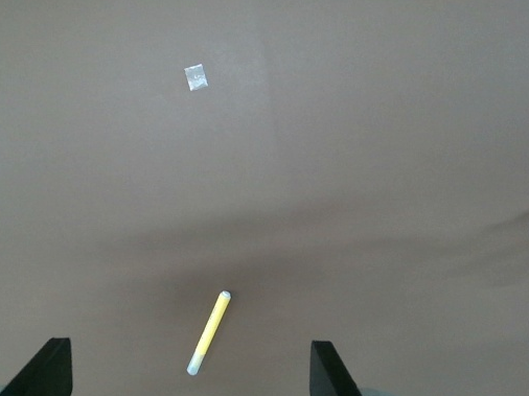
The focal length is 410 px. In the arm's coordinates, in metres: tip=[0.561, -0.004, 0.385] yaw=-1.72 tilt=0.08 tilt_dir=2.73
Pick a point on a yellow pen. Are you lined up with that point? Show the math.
Yellow pen: pixel (209, 332)
Going straight down, the gripper lands at: (216, 194)
Error right in the picture ≈ -0.012 m
Error up in the picture ≈ -0.195 m
Picture right, in the arm's axes = (cos(yaw), sin(yaw)) = (cos(-1.72), sin(-1.72)) = (-0.149, -0.989)
Picture up, in the arm's axes = (-sin(yaw), cos(yaw)) = (0.989, -0.149)
Move = error right × picture right + error up × picture up = -0.012 × (-0.149, -0.989) + (-0.195) × (0.989, -0.149) = (-0.191, 0.041) m
Target = tip + move = (0.561, -0.004) + (-0.191, 0.041) = (0.370, 0.037) m
Length of the move = √((-0.191)² + 0.041²) = 0.195 m
Lined up (within 0.02 m)? 0.195 ≥ 0.02, so no
